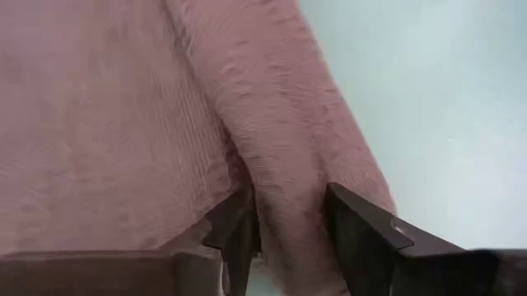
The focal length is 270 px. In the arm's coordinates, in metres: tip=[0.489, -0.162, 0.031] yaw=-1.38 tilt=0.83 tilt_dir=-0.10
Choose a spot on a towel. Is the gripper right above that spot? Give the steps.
Towel: pixel (287, 205)
Spot straight below the gripper: (290, 197)
Offset right in the image ≈ -0.001 m
Offset up in the image ≈ -0.003 m
Image right, in the arm's axes = (cos(yaw), sin(yaw)) = (cos(-1.38), sin(-1.38)) = (0.190, -0.982)
Image up, in the arm's axes = (-sin(yaw), cos(yaw)) = (0.982, 0.190)
Move = offset right × image right + offset up × image up = -0.001 × (0.190, -0.982) + (-0.003) × (0.982, 0.190) = (-0.003, 0.000) m
New position = tip + move = (0.489, -0.162) + (-0.003, 0.000) = (0.486, -0.162) m
Distance to move = √((-0.003)² + 0.000²) = 0.003 m
Lined up (within 0.02 m)? 0.003 < 0.02, so yes
